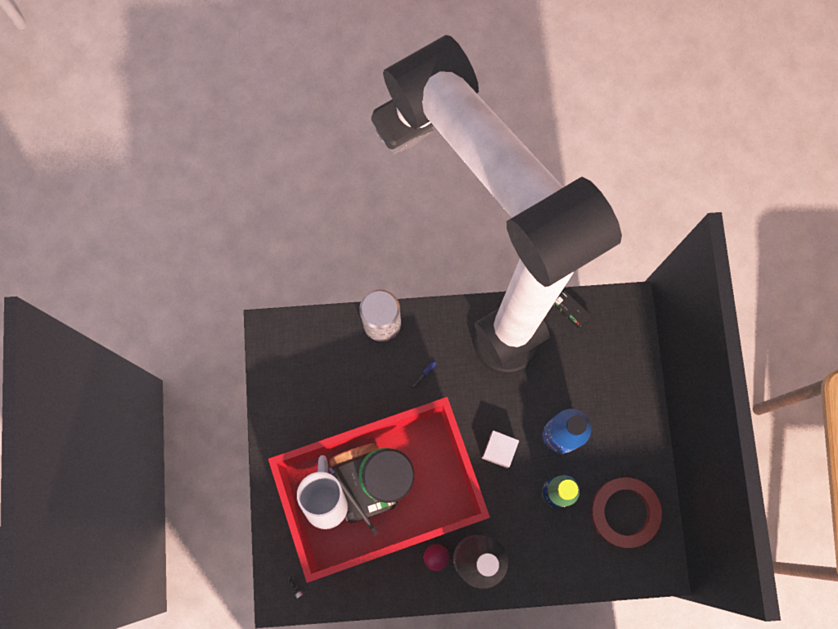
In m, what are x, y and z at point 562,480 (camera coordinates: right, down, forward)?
(0.227, 0.261, 1.545)

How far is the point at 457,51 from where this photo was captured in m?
1.208

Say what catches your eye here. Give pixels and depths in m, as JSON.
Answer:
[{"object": "ball", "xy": [436, 557], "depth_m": 1.591}, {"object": "mug", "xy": [322, 498], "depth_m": 1.573}]

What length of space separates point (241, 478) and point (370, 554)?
3.144ft

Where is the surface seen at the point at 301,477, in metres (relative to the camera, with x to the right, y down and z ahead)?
(-0.199, 0.275, 1.657)

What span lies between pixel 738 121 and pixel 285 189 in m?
1.215

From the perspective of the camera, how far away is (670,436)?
65.97 inches

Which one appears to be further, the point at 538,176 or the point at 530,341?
the point at 530,341

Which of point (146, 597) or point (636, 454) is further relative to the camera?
point (146, 597)

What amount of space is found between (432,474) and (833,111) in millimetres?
1654

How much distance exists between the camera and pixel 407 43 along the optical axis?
2651 mm

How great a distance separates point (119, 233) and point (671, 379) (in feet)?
5.010

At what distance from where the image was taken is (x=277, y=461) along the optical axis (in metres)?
1.547

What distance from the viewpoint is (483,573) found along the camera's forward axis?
52.59 inches

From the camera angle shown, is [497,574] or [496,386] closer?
[497,574]

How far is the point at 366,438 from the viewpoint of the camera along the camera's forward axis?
65.15 inches

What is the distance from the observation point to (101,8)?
2672 mm

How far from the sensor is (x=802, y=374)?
8.073ft
